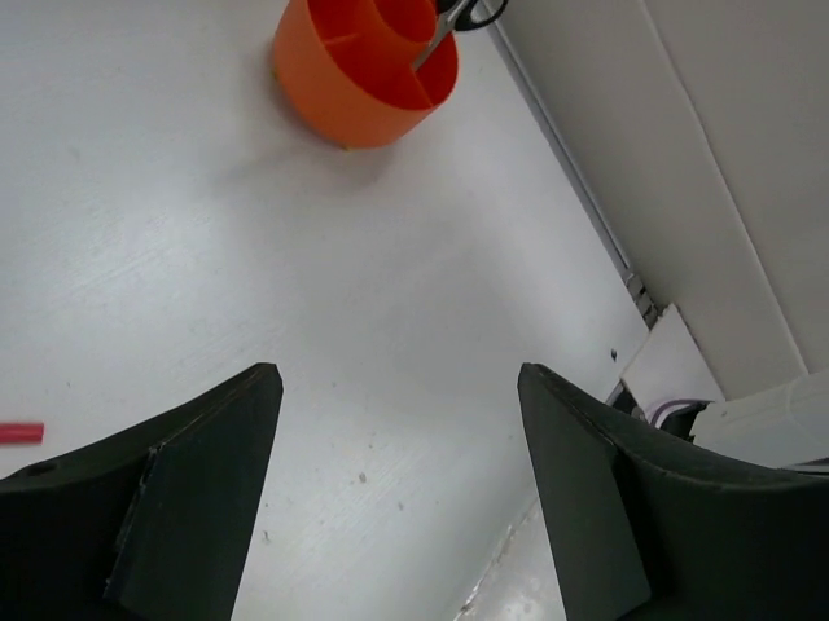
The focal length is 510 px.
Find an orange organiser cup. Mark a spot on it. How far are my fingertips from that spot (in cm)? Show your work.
Where the fingertips would meet: at (398, 373), depth ≈ 14.9 cm
Orange organiser cup: at (343, 52), depth ≈ 40.2 cm
Ahead = object depth - fingertip depth = 40.2 - 14.9 = 25.3 cm
Right of the fingertips ≈ -5.4 cm
Down from the fingertips ≈ -22.8 cm
Total distance = sqrt(ahead^2 + right^2 + down^2) = sqrt(25.3^2 + (-5.4)^2 + (-22.8)^2) = 34.5 cm
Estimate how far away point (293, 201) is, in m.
0.439
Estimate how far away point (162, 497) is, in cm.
8.1
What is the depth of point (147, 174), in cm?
37.5
